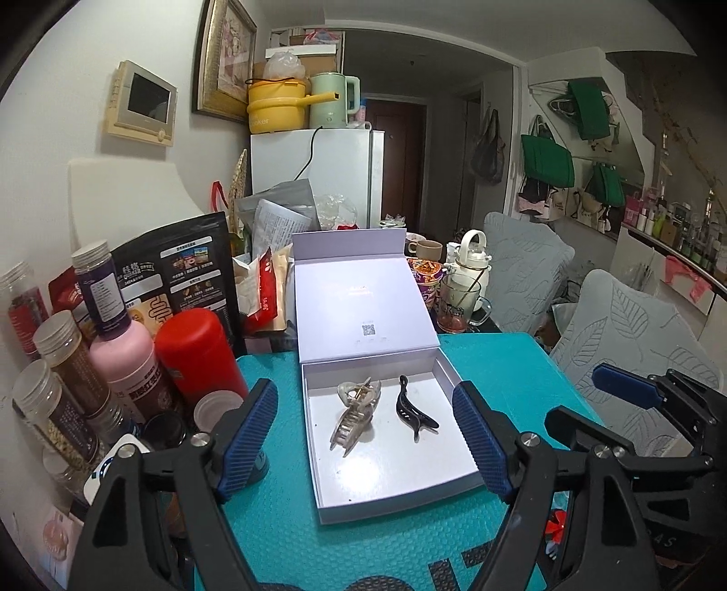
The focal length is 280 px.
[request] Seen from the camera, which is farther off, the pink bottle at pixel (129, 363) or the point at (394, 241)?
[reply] Farther: the point at (394, 241)
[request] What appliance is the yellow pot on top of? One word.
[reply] Fridge
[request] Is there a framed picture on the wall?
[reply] Yes, there is.
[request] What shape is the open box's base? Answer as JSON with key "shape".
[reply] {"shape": "rectangular"}
